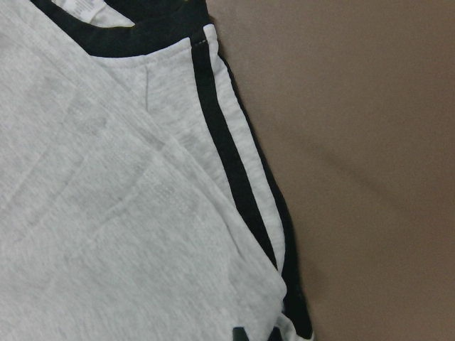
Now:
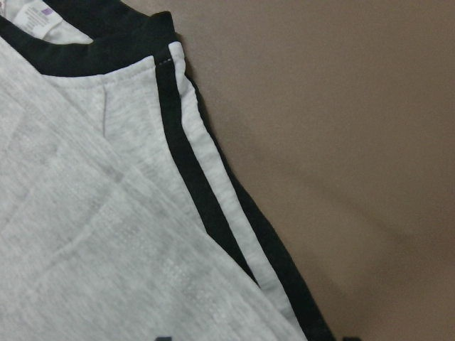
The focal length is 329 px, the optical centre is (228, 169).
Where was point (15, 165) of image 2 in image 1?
[71, 136]
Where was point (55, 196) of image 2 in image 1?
[106, 162]
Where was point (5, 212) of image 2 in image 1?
[64, 175]
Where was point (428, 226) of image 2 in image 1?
out of view
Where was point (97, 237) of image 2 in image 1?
[143, 197]
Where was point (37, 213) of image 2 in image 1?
[91, 176]
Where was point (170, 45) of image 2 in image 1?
[204, 27]
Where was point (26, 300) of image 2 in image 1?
[85, 249]
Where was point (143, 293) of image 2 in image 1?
[182, 244]
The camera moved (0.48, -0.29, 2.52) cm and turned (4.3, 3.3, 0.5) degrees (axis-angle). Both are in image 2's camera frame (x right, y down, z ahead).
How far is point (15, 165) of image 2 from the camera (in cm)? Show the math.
In image 1: (71, 136)
Lens distortion: small
Without the rotation = (71, 136) rotated by (-4.3, -3.3, -0.5) degrees = (48, 162)
Parallax in x = 48 - 15 = 33 px
Pixels from centre = 48 - 228 = -180 px
Depth = (focal length · move right - pixels from centre · move ahead) / parallax = (329 · 0.48 - (-180) · 2.52) / 33 = (157.92 - (-453.6)) / 33 = 611.52 / 33 = 18.5 cm
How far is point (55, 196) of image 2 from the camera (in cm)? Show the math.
In image 1: (106, 162)
Lens distortion: small
Without the rotation = (106, 162) rotated by (-4.3, -3.3, -0.5) degrees = (84, 188)
Parallax in x = 84 - 55 = 29 px
Pixels from centre = 84 - 228 = -144 px
Depth = (focal length · move right - pixels from centre · move ahead) / parallax = (329 · 0.48 - (-144) · 2.52) / 29 = (157.92 - (-362.88)) / 29 = 520.8 / 29 = 18.0 cm
